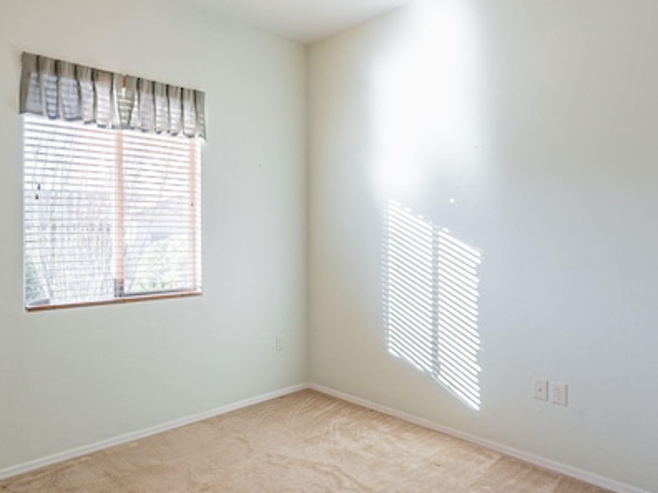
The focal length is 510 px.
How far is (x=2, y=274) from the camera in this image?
239cm

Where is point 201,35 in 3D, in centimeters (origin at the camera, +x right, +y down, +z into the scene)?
(-86, -143, 330)

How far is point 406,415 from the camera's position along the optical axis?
352 centimetres

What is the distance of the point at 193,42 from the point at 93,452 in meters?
2.62

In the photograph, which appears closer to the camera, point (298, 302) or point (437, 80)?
point (437, 80)

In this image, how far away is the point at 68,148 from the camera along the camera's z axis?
105 inches

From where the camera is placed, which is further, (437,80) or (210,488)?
(437,80)

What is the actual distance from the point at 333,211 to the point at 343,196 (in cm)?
15

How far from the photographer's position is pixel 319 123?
401 cm

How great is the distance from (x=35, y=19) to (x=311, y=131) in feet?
7.01

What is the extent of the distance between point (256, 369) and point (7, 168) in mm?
2172

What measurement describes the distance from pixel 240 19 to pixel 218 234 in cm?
154

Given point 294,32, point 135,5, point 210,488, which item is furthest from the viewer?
point 294,32

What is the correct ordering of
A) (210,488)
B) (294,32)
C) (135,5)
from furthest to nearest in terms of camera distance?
(294,32) → (135,5) → (210,488)

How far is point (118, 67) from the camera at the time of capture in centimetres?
285

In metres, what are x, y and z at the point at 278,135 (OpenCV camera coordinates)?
(-0.40, -0.86, 3.85)

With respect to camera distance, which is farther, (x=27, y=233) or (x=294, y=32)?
(x=294, y=32)

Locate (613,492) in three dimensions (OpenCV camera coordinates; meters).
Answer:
(1.34, 1.18, 2.68)

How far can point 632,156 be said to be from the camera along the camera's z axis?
8.59ft

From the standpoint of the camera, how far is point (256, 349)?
147 inches

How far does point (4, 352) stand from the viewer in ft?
7.90

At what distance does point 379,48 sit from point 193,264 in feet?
6.52

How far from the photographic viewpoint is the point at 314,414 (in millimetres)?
3555
